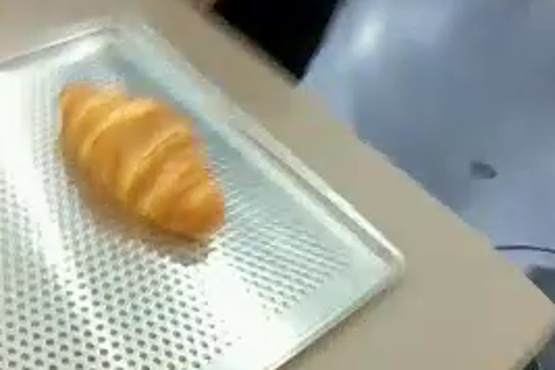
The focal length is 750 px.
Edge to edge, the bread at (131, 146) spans 6.9 cm.
